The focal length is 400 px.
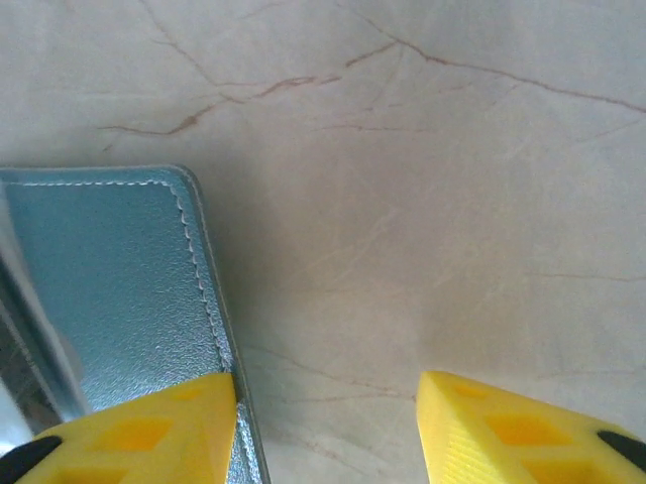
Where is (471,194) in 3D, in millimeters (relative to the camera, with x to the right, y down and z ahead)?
(31, -10, 79)

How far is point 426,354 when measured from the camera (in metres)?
0.099

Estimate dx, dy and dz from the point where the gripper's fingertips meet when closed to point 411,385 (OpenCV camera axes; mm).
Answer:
(23, 3, 12)

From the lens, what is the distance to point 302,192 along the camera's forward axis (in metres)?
0.087

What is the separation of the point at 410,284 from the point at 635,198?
0.046m

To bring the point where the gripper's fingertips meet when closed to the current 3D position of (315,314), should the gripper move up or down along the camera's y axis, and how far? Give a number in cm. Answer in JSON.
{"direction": "up", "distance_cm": 1.7}

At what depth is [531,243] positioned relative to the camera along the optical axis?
0.081m

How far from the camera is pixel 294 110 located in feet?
0.262

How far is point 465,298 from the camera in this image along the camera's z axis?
3.54 inches

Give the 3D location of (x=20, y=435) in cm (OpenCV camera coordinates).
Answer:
(-9.7, 6.3, 12.9)

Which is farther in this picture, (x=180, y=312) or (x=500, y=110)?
(x=180, y=312)

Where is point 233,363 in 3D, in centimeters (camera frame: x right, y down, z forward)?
(-2.0, 2.9, 9.5)

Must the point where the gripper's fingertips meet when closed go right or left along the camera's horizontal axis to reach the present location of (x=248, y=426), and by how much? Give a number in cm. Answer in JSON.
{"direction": "left", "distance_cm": 1.9}

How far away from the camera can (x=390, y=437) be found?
0.115 metres

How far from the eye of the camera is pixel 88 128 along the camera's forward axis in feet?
0.302

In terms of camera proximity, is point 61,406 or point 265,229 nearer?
point 265,229

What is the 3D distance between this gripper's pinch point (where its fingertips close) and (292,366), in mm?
20

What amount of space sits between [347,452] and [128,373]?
6.9cm

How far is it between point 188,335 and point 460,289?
67 mm

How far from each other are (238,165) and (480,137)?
50mm

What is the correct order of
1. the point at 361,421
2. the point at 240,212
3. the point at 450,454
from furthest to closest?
the point at 361,421
the point at 240,212
the point at 450,454

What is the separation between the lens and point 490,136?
7.4 centimetres

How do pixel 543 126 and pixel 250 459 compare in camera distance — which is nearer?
pixel 543 126

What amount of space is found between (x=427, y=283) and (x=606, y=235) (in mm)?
36

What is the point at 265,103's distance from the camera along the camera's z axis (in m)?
0.080

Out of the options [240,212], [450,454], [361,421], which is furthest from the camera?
[361,421]
